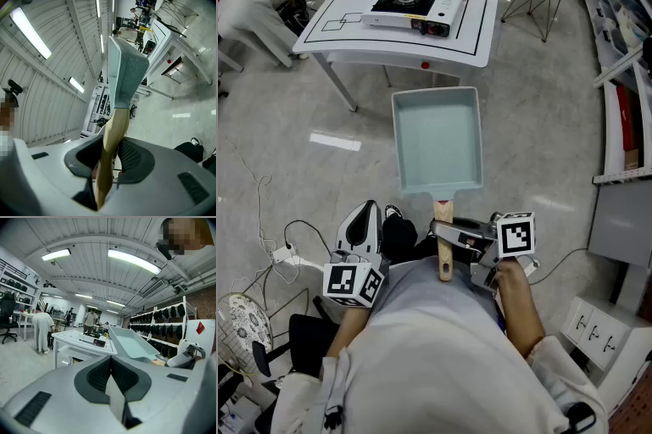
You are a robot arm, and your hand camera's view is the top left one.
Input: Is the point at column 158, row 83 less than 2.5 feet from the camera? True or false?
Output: False.
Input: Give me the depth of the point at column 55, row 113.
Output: About 6.7 feet.
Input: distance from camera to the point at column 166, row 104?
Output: About 3.2 feet.
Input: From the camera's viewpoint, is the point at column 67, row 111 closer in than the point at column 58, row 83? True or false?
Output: False.
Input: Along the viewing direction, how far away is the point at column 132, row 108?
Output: About 8.5 feet.
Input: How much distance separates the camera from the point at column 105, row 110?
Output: About 12.8 feet.
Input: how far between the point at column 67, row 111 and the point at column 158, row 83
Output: About 11.8 feet.
